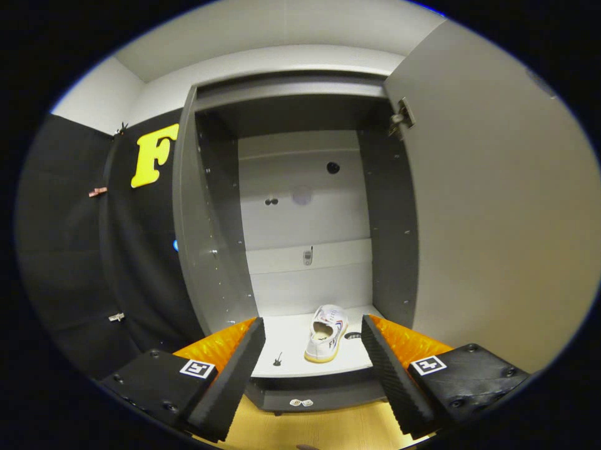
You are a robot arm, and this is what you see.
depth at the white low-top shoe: 0.36 meters
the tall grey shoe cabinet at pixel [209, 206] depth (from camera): 0.34 meters
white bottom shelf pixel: [290, 350]
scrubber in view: No
